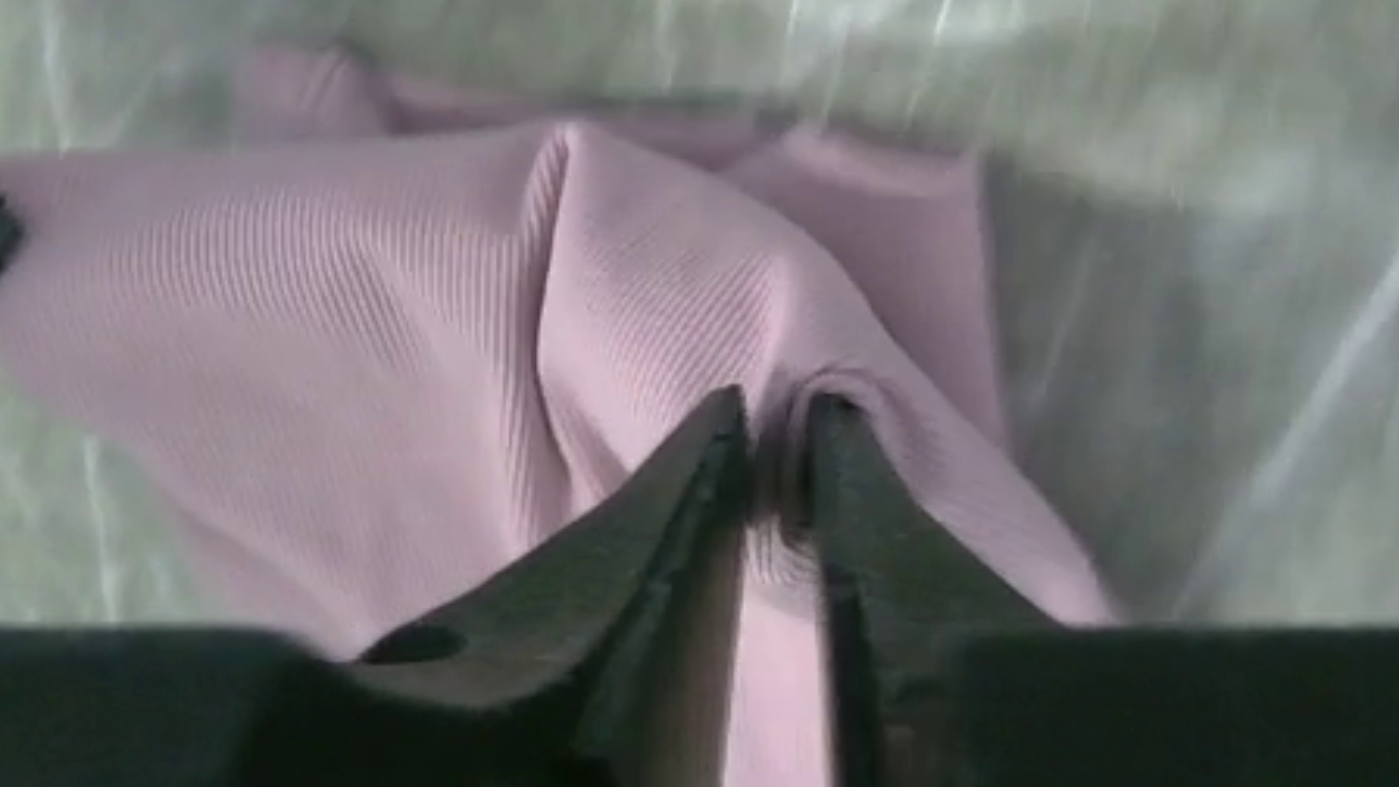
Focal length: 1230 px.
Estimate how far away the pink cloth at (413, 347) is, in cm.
21.4
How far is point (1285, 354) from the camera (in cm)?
19.6
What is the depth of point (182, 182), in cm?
20.1
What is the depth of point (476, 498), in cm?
21.3
